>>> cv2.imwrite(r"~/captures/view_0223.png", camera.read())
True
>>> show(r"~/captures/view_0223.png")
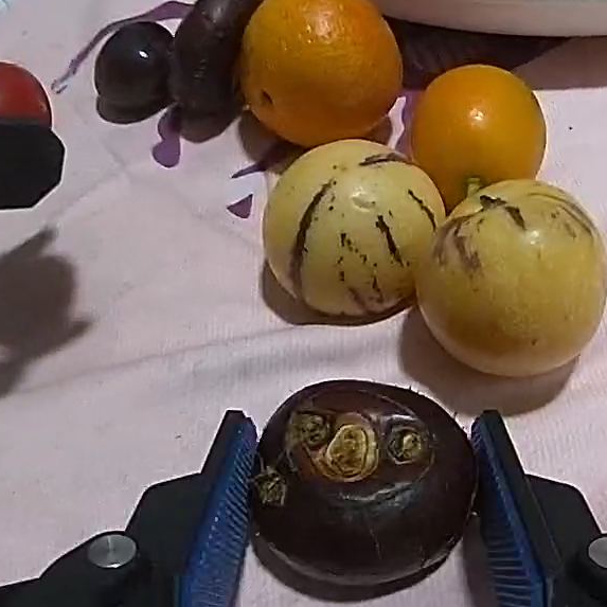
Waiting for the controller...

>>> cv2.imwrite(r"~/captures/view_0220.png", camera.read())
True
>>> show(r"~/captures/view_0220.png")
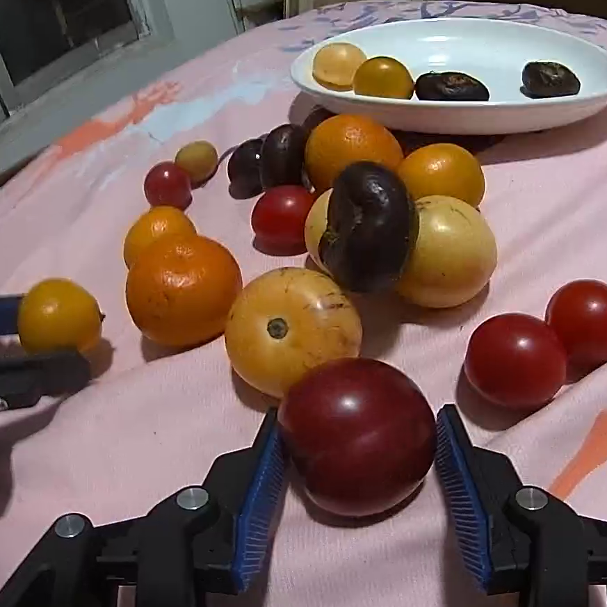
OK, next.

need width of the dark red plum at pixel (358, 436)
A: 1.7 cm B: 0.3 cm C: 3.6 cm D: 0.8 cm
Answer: C
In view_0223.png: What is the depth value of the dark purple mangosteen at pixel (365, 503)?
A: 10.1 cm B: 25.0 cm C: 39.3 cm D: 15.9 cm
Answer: A
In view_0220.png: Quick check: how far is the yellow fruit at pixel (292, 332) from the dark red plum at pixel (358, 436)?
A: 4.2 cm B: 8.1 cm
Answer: A
